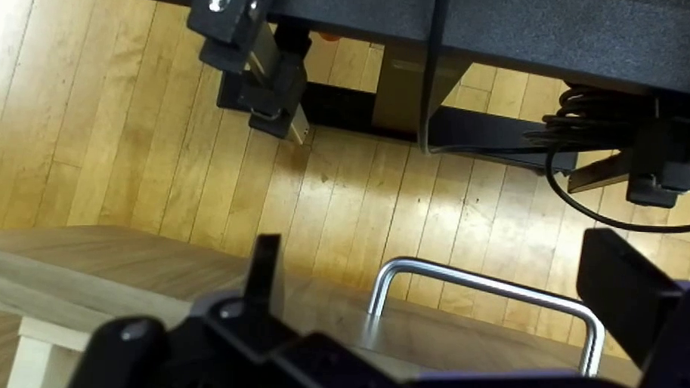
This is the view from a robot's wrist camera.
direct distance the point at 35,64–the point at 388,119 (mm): 687
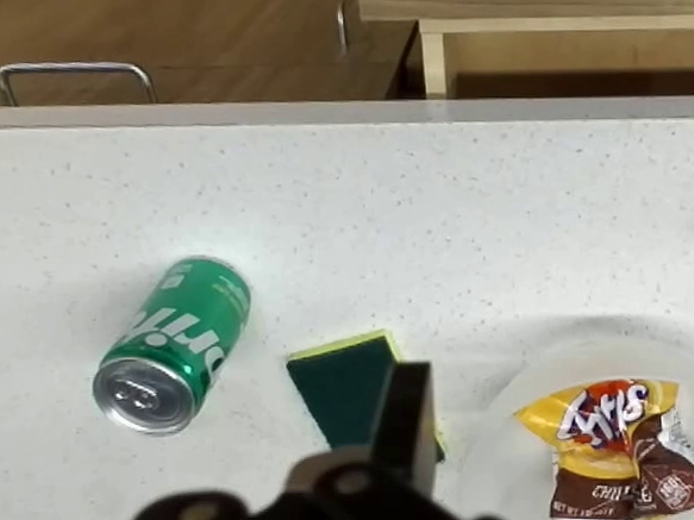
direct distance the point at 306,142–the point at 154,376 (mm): 152
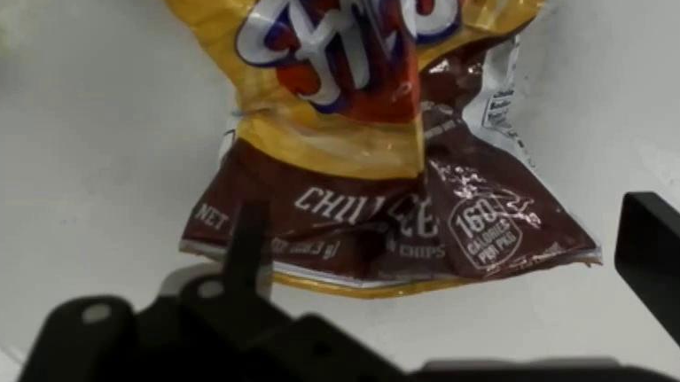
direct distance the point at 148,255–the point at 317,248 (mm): 58
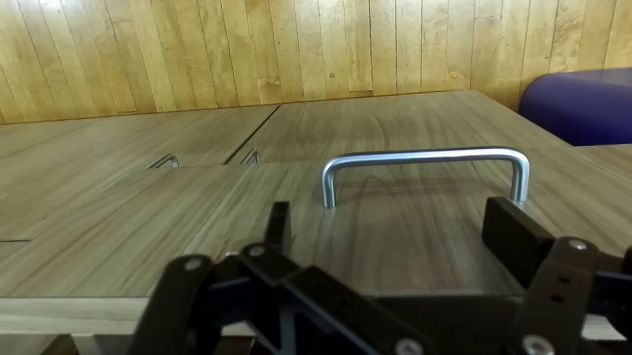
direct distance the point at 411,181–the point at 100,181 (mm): 417
